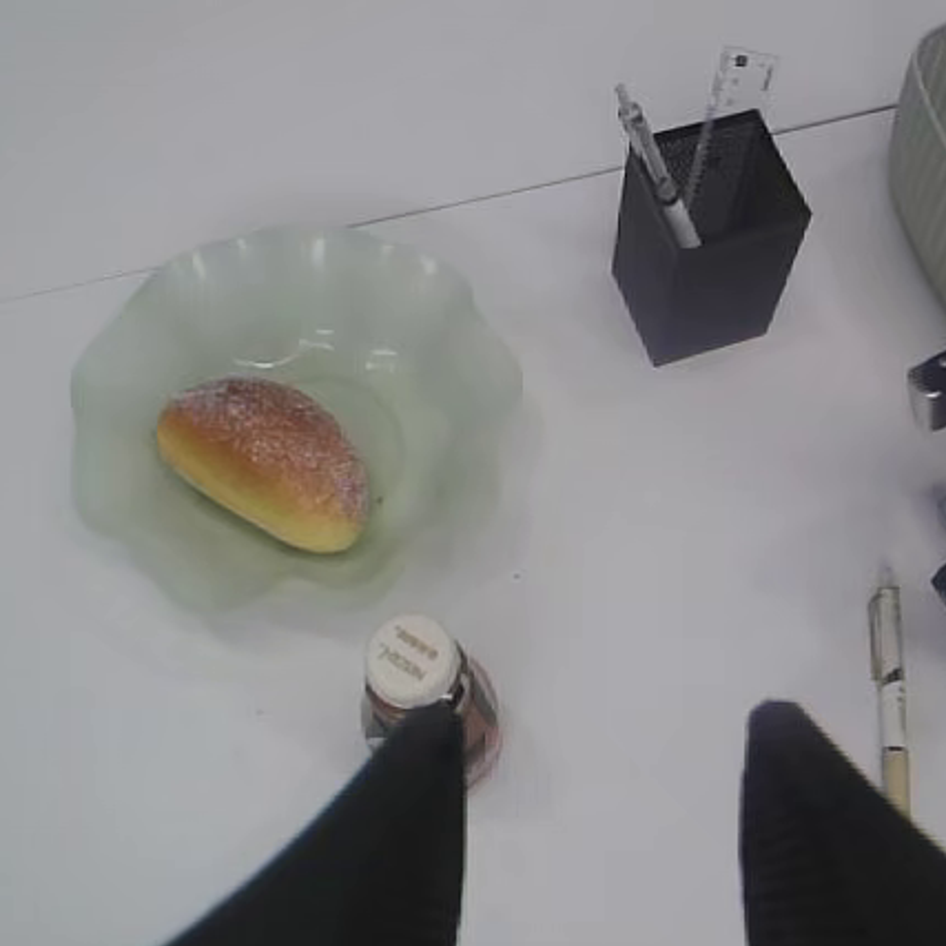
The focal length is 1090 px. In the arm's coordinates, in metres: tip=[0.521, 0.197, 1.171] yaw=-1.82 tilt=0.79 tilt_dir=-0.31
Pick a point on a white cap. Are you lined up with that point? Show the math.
White cap: at (413, 654)
Going straight down, the gripper lands at: (532, 933)
Offset right in the image ~ -0.047 m
Offset up in the image ~ 0.082 m
Image right, in the arm's axes = (cos(yaw), sin(yaw)) = (cos(-1.82), sin(-1.82)) = (-0.247, -0.969)
Image up, in the arm's axes = (-sin(yaw), cos(yaw)) = (0.969, -0.247)
Move = offset right * image right + offset up * image up = -0.047 * (-0.247, -0.969) + 0.082 * (0.969, -0.247) = (0.091, 0.025) m
Target = tip + move = (0.521, 0.197) + (0.091, 0.025) = (0.612, 0.222) m
Length of the move = sqrt(0.091**2 + 0.025**2) = 0.094 m
Lined up (within 0.02 m)? 0.094 >= 0.02, so no
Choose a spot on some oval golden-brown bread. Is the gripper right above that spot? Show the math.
Oval golden-brown bread: at (251, 441)
Going straight down, the gripper lands at: (532, 933)
Offset right in the image ~ -0.140 m
Offset up in the image ~ 0.212 m
Image right, in the arm's axes = (cos(yaw), sin(yaw)) = (cos(-1.82), sin(-1.82)) = (-0.247, -0.969)
Image up, in the arm's axes = (-sin(yaw), cos(yaw)) = (0.969, -0.247)
Move = offset right * image right + offset up * image up = -0.140 * (-0.247, -0.969) + 0.212 * (0.969, -0.247) = (0.240, 0.083) m
Target = tip + move = (0.521, 0.197) + (0.240, 0.083) = (0.761, 0.280) m
Length of the move = sqrt(0.240**2 + 0.083**2) = 0.254 m
Lined up (within 0.02 m)? 0.254 >= 0.02, so no
